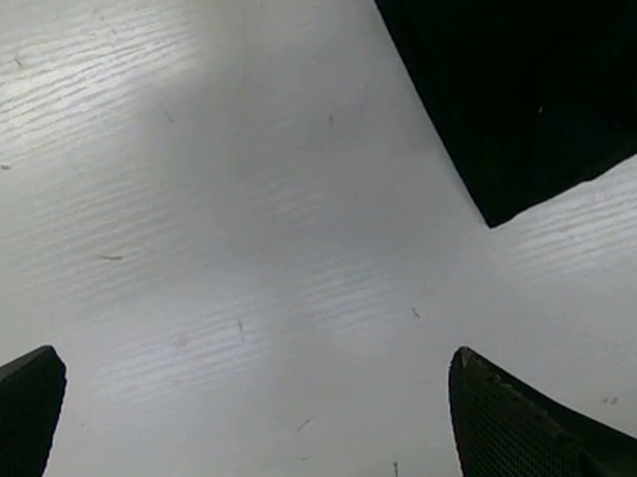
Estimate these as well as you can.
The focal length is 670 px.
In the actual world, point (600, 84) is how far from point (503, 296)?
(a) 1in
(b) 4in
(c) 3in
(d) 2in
(b) 4in
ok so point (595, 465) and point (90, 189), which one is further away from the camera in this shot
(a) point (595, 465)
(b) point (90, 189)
(b) point (90, 189)
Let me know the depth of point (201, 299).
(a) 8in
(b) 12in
(b) 12in
